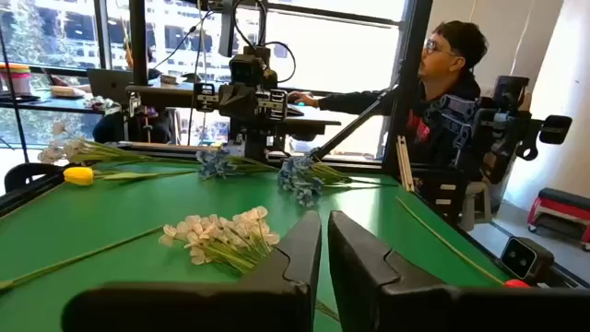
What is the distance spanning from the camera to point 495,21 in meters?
3.041

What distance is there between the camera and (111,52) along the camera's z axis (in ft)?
9.432

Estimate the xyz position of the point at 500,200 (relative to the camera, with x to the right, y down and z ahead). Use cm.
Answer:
(209.4, 32.4, 306.2)

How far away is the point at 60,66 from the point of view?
2884 millimetres

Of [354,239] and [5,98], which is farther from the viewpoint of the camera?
[5,98]

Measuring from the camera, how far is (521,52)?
9.779 ft

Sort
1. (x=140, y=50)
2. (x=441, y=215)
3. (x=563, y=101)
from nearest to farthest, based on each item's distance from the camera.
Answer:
(x=441, y=215)
(x=140, y=50)
(x=563, y=101)

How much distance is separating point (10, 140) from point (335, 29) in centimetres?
336.9

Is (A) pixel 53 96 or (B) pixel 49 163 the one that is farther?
(A) pixel 53 96

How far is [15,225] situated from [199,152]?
1.133ft

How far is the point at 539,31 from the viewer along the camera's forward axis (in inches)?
112.30

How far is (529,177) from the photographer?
9.816 ft

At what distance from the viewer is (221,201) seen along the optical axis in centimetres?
54.3

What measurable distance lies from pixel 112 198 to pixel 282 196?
0.301 m

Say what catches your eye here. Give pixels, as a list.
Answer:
- seated person (442, 83)

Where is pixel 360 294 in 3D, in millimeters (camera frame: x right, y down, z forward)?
(15, 29, 69)

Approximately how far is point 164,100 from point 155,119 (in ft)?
5.434

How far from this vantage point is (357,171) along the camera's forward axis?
0.802 m
